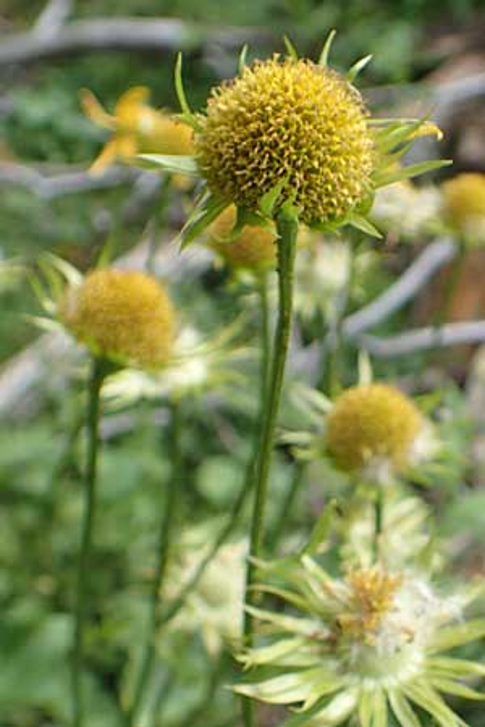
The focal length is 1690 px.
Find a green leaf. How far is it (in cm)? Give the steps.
Location: (282, 687)
Edges: (238, 693), (320, 672)
Span in pixels = √((320 − 238)² + (693 − 672)²) = 85 px
Physical span ≈ 1.3 cm
Distance = focal length × physical span ÷ span in pixels = 1690 × 1.3 ÷ 85 = 25.8 cm
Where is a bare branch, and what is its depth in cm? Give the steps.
Location: (401, 288)
Edges: (345, 336), (455, 243)
Span in pixels = √((455 − 345)² + (336 − 243)²) = 144 px
Physical span ≈ 4.8 cm
Distance = focal length × physical span ÷ span in pixels = 1690 × 4.8 ÷ 144 = 56.3 cm
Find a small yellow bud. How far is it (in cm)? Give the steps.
Location: (122, 317)
Edges: (67, 291), (172, 340)
Span in pixels = √((172 − 67)² + (340 − 291)²) = 116 px
Physical span ≈ 2.1 cm
Distance = focal length × physical span ÷ span in pixels = 1690 × 2.1 ÷ 116 = 30.6 cm
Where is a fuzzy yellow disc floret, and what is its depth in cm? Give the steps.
Location: (288, 139)
Edges: (207, 115), (372, 163)
Span in pixels = √((372 − 207)² + (163 − 115)²) = 172 px
Physical span ≈ 2.5 cm
Distance = focal length × physical span ÷ span in pixels = 1690 × 2.5 ÷ 172 = 24.6 cm
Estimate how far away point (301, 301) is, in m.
0.387
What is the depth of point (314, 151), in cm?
24.5
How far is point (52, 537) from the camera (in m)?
0.408
